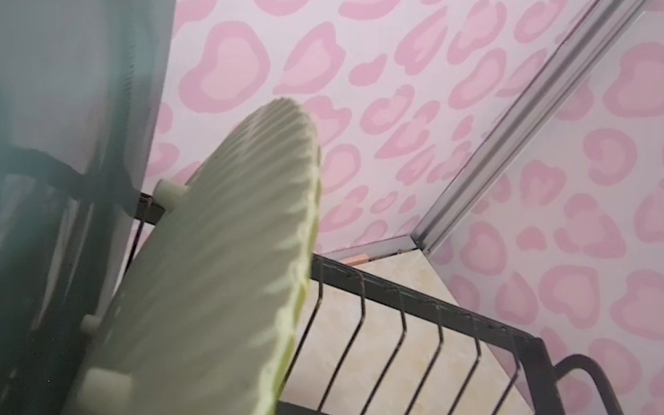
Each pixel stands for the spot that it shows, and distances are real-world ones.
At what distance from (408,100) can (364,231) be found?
0.215 metres

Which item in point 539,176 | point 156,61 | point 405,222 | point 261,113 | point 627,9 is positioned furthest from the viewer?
point 405,222

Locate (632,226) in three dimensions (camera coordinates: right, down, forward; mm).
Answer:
(320, 20, 574)

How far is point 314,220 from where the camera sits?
0.092 metres

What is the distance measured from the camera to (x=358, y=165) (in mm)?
532

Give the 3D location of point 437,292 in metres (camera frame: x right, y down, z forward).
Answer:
(0.134, 0.105, 0.670)

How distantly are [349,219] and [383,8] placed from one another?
0.275m

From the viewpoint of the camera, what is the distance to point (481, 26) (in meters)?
0.470

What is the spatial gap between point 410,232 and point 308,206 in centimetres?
66.3

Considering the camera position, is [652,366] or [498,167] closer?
[652,366]

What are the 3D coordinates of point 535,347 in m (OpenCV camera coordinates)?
(0.115, 0.076, 0.299)

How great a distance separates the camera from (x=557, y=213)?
0.630 metres

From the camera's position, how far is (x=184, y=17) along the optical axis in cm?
30.0

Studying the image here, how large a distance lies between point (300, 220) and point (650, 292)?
1.948 ft

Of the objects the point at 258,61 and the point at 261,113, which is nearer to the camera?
the point at 261,113

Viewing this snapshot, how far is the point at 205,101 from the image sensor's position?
35.7cm

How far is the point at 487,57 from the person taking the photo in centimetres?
51.2

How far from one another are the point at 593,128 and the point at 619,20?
0.109 m

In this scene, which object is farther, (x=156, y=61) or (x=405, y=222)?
(x=405, y=222)

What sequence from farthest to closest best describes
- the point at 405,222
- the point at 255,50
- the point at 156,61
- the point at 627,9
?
the point at 405,222, the point at 627,9, the point at 255,50, the point at 156,61

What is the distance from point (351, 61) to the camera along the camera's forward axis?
1.348 ft

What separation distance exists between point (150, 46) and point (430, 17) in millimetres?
323

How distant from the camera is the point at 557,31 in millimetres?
547
